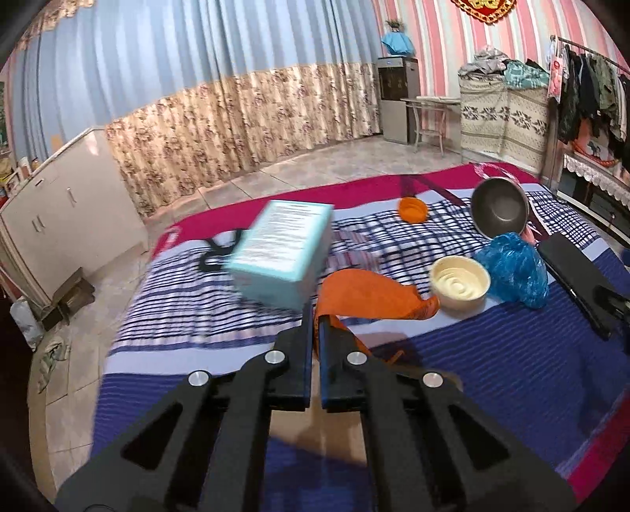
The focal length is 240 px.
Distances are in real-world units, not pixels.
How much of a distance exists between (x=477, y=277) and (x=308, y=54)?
2532mm

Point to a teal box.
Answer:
(283, 252)

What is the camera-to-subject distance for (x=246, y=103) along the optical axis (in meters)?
1.80

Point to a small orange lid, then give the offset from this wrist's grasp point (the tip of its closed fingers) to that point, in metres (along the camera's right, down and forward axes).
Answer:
(413, 210), offset (0.124, -0.085, 0.154)

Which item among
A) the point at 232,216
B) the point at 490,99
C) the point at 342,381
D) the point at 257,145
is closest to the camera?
the point at 342,381

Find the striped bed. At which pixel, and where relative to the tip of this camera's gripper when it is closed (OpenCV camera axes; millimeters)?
(492, 362), offset (138, 52, 5)

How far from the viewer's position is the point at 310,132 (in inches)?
90.65

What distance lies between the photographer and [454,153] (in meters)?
1.98

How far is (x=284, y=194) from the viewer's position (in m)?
0.36

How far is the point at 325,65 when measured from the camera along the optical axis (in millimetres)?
1941

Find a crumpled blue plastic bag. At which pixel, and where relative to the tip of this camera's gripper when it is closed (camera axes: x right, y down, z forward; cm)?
(516, 268), offset (18.4, -1.9, 3.4)

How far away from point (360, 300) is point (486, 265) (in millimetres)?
148

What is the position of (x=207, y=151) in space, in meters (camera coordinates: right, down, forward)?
(-0.923, -0.856, 1.832)

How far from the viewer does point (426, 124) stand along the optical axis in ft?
7.09

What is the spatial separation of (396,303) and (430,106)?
2.51 m

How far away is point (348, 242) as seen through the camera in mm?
265

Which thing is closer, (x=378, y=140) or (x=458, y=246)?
(x=458, y=246)

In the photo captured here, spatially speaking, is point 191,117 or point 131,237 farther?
point 191,117

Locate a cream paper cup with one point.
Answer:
[460, 281]

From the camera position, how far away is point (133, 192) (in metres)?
1.56

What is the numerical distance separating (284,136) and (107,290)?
2009 millimetres

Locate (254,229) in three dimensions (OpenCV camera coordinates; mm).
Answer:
(-57, -21, 230)

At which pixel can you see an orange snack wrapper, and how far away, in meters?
[370, 293], 0.139 meters
